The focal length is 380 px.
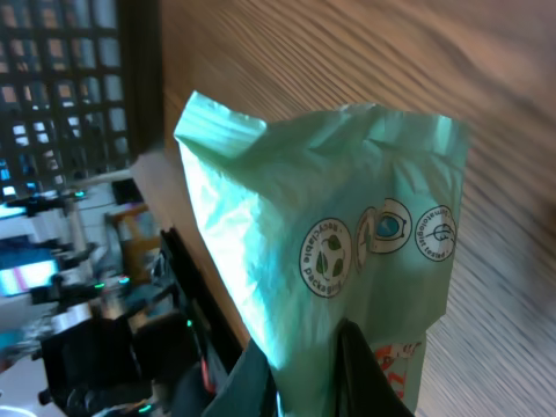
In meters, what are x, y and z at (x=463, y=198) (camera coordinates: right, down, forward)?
(0.075, -0.004, 0.146)

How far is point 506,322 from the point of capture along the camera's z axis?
142 millimetres

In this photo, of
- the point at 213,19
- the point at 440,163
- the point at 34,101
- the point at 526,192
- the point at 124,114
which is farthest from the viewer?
the point at 124,114

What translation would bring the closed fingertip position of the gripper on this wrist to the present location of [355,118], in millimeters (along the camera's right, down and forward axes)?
(13, -58, 1)

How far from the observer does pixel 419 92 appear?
153 mm

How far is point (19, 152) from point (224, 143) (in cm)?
38.6

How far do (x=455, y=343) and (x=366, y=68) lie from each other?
0.134 metres

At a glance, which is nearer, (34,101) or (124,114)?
(34,101)

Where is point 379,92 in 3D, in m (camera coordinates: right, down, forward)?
(0.048, -0.054, 0.172)

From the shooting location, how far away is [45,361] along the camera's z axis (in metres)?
0.357

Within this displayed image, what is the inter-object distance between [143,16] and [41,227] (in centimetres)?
251.1

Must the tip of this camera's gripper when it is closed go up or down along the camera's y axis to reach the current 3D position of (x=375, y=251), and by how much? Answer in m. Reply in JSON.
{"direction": "up", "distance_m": 0.023}

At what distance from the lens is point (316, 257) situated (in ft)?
0.251

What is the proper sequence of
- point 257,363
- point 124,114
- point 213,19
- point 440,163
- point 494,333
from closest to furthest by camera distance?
1. point 257,363
2. point 440,163
3. point 494,333
4. point 213,19
5. point 124,114

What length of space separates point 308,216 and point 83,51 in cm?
37.7

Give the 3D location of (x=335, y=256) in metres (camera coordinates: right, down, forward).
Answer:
(0.012, 0.010, 0.080)

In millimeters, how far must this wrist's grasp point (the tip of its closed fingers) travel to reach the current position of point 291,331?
23

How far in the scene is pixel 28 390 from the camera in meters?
0.346

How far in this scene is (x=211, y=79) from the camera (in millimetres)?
321

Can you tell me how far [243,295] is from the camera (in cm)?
7.4

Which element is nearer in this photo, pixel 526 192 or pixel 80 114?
pixel 526 192

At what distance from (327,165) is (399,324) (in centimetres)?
5.2

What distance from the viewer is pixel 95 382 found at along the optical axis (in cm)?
36.1

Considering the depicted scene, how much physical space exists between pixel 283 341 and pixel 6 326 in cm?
330.5

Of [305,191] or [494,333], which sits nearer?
[305,191]

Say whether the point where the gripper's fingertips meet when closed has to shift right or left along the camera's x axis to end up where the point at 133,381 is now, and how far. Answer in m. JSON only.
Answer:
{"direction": "left", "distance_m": 0.150}

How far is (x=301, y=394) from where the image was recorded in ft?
0.254
